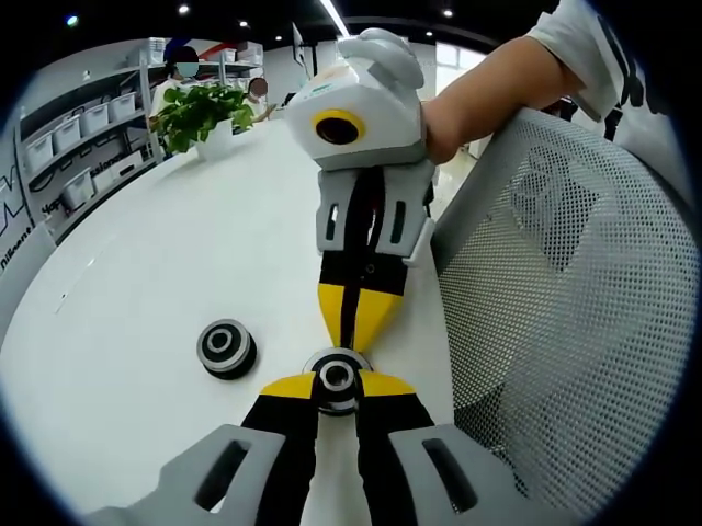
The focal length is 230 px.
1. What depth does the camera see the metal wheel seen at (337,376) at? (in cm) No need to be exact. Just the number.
13
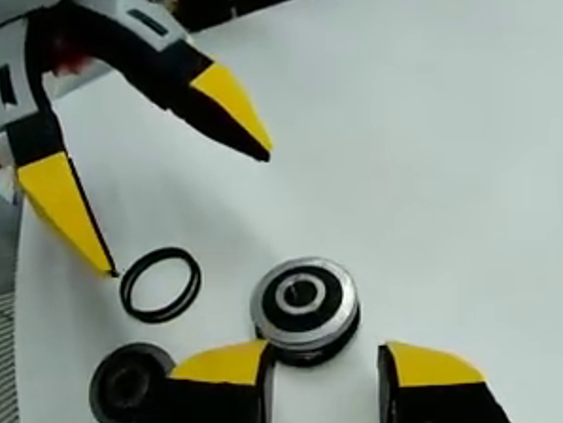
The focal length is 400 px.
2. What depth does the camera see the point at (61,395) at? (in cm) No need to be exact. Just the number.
16
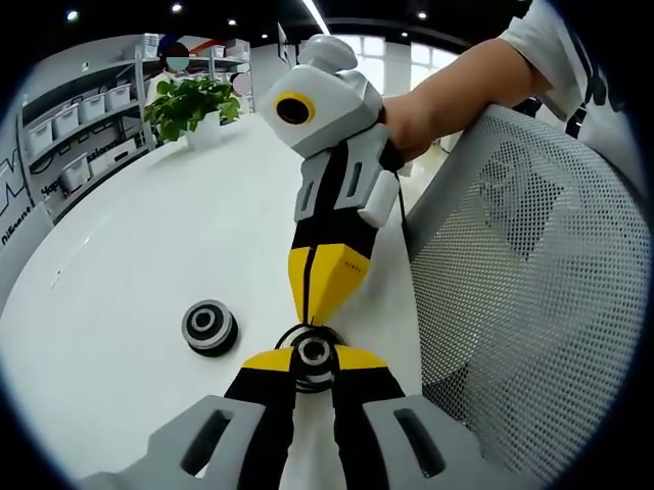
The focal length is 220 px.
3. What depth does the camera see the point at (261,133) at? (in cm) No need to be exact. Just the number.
69
